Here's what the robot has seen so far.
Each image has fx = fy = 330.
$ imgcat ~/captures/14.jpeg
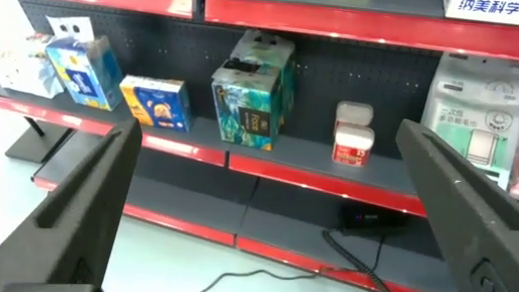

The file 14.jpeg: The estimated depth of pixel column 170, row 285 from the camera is 111.1cm.
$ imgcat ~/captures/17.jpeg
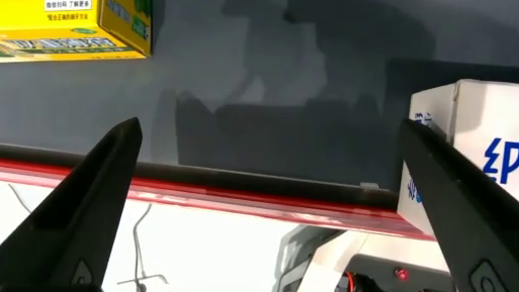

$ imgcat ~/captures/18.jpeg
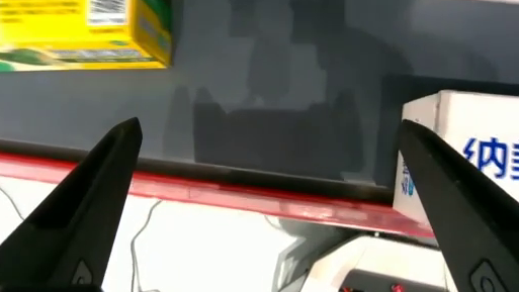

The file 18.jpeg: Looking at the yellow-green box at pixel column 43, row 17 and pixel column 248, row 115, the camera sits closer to the yellow-green box at pixel column 43, row 17.
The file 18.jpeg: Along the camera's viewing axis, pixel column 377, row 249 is 86.5cm out.
